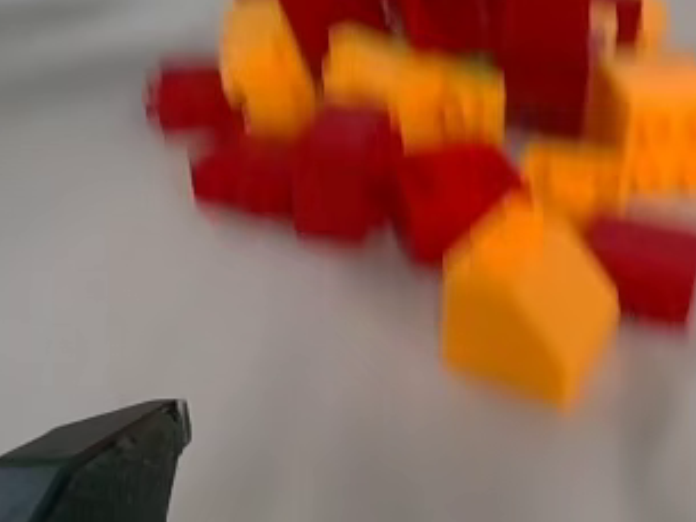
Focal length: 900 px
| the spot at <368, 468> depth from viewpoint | 0.18 m |
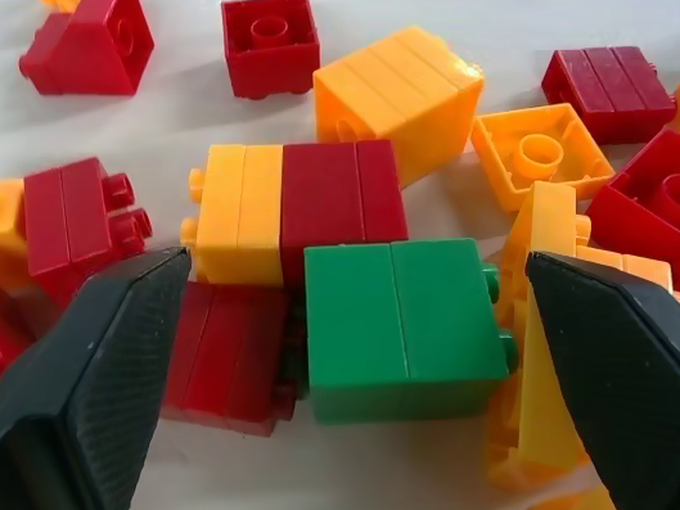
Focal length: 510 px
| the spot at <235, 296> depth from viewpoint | 0.12 m |
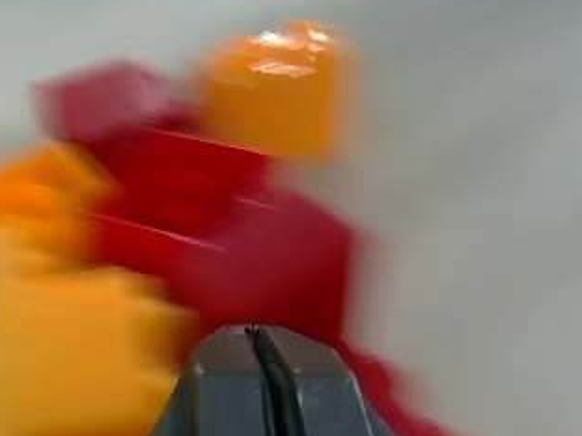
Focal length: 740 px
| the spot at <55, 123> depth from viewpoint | 0.18 m |
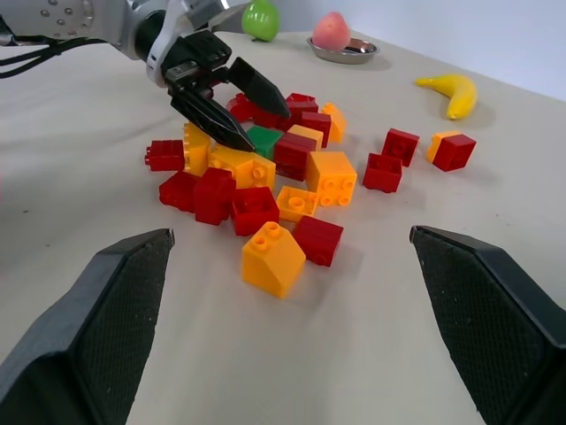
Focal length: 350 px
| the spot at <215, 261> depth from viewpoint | 0.24 m |
